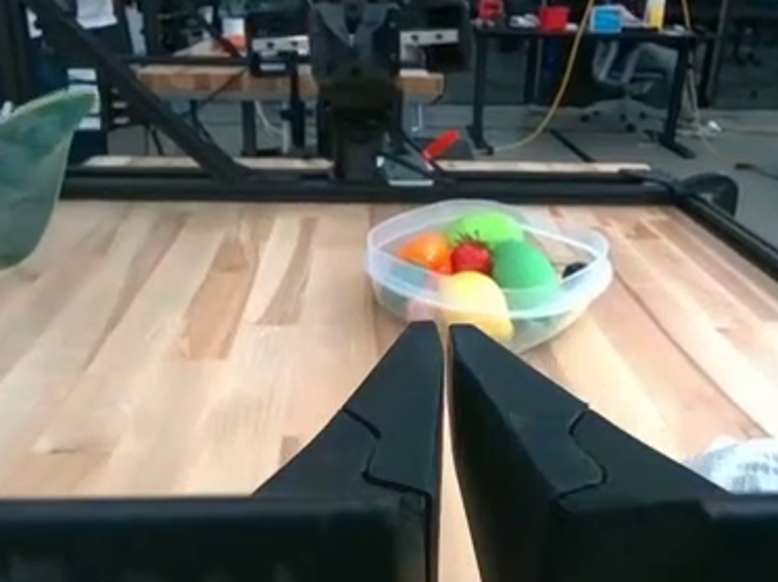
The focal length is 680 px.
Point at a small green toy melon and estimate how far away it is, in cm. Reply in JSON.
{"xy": [489, 228], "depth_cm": 54.0}
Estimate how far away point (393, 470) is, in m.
0.06
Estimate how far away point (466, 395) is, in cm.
8.9
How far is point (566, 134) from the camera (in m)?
4.55
